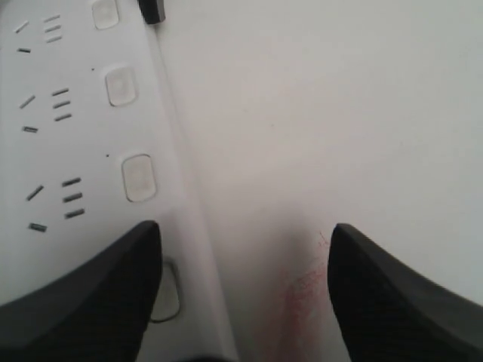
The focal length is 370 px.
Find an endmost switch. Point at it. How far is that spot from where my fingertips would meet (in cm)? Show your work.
Where the fingertips would meet: pixel (244, 270), depth ≈ 12.0 cm
Endmost switch: pixel (138, 173), depth ≈ 14.2 cm
Forward = object depth − fingertip depth = 14.2 − 12.0 = 2.2 cm
Right of the fingertips ≈ -4.0 cm
Down from the fingertips ≈ -3.1 cm
Straight-line distance = √(forward² + right² + down²) = √(2.2² + (-4.0)² + (-3.1)²) = 5.5 cm
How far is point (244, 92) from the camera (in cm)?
17.9
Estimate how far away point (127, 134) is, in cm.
14.8
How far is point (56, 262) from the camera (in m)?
0.133
